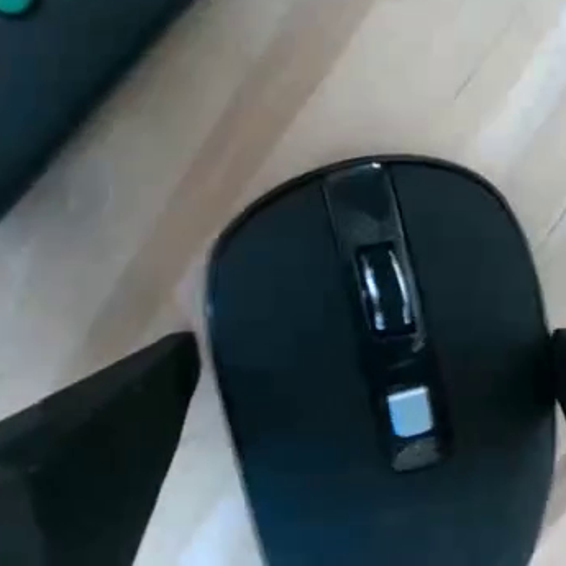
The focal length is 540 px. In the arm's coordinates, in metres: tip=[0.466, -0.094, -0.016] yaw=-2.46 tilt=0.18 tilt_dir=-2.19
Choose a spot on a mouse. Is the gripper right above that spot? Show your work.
Mouse: at (376, 345)
Spot straight below the gripper: (370, 362)
Gap right in the image ≈ -0.005 m
Gap up in the image ≈ 0.013 m
Image right, in the arm's axes = (cos(yaw), sin(yaw)) = (cos(-2.46), sin(-2.46)) = (-0.777, -0.630)
Image up, in the arm's axes = (-sin(yaw), cos(yaw)) = (0.630, -0.777)
Move = gap right * image right + gap up * image up = -0.005 * (-0.777, -0.630) + 0.013 * (0.630, -0.777) = (0.012, -0.007) m
Target = tip + move = (0.466, -0.094) + (0.012, -0.007) = (0.478, -0.101) m
Distance to move = sqrt(0.012^2 + (-0.007)^2) = 0.014 m
Lined up (within 0.02 m)? 0.014 < 0.02, so yes
